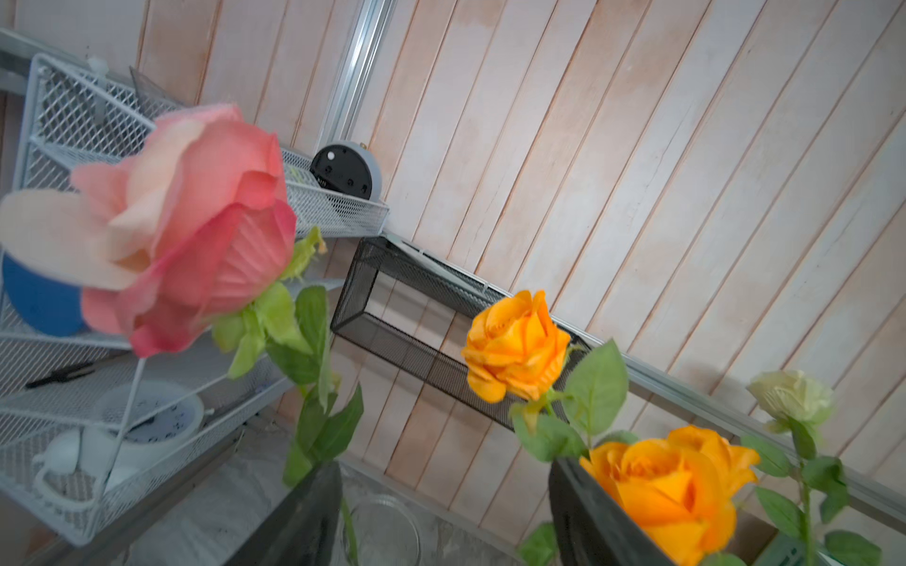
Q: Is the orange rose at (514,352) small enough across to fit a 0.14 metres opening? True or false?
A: true
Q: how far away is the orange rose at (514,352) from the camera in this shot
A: 179 millimetres
